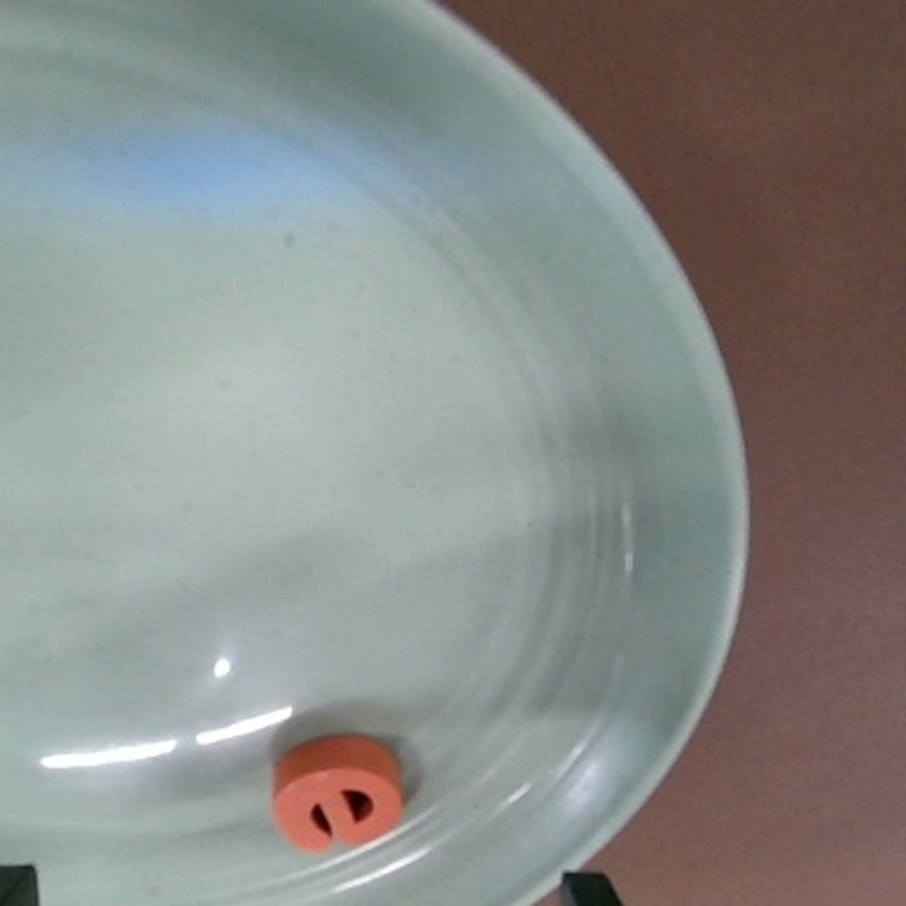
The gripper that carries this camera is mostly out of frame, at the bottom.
<question>How far are you from the green plate near [36, 307]? Measure from the fingertips. Measure in cm. Spell it out.</question>
<answer>eleven centimetres</answer>
